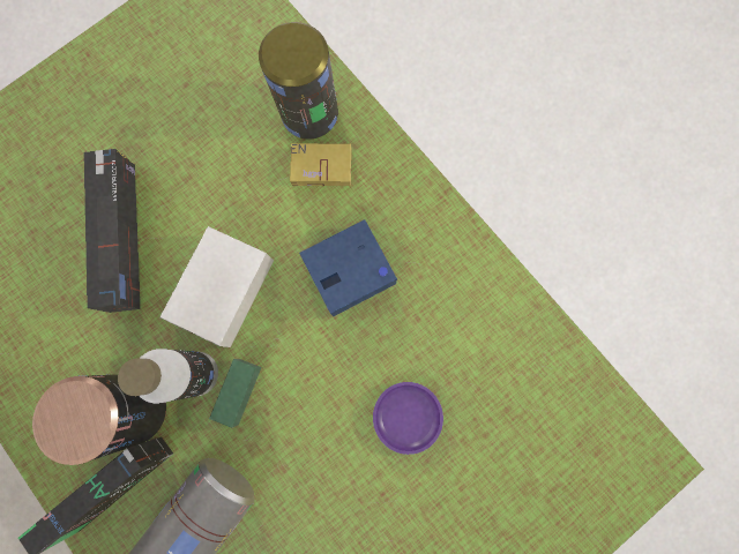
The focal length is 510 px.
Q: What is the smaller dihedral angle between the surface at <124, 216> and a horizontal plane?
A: 90°.
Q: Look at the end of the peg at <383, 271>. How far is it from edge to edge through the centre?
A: 0.01 meters.
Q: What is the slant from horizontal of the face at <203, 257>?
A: 0°.
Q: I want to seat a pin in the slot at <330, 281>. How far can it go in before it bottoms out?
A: 0.01 meters.
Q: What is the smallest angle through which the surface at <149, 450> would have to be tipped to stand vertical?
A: 0°.
